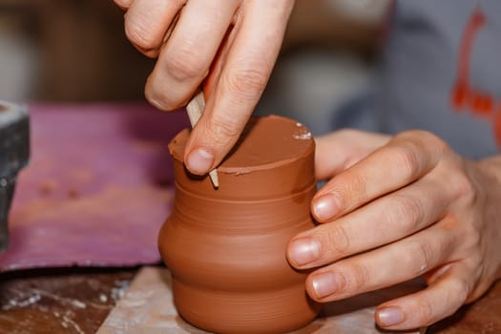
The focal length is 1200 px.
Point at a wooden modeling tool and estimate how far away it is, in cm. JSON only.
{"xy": [194, 118], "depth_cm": 58.1}
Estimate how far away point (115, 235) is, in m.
0.693
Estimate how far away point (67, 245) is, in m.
0.675
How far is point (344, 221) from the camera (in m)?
0.582
